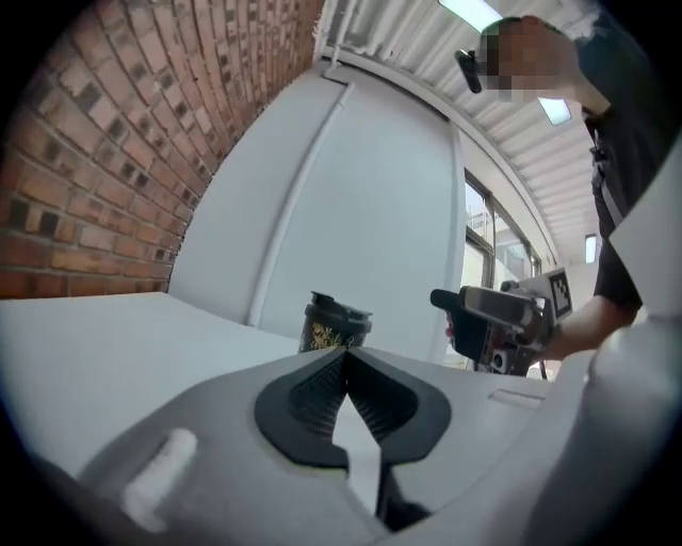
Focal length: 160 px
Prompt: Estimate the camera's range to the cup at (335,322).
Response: It's roughly 16.8cm from the lens.

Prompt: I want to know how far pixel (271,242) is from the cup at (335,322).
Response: My estimate is 51.3cm.

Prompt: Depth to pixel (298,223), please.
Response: It's roughly 63.0cm from the lens.

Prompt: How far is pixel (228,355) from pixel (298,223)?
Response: I'd say 51.4cm.

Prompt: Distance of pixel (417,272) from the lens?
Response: 76.5cm from the camera.

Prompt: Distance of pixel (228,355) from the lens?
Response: It's about 31.1cm away.

